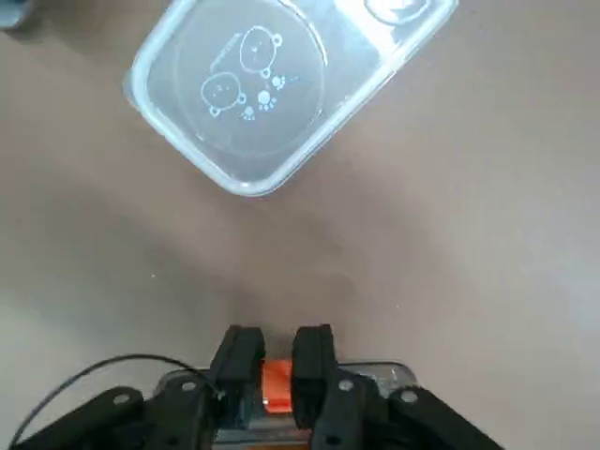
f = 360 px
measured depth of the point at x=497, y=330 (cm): 29.2
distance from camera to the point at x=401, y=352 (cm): 30.2
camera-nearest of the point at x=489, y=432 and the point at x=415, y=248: point at x=415, y=248
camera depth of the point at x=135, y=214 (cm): 25.5
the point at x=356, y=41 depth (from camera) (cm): 20.9
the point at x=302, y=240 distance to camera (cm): 26.2
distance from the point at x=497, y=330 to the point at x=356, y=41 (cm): 24.4
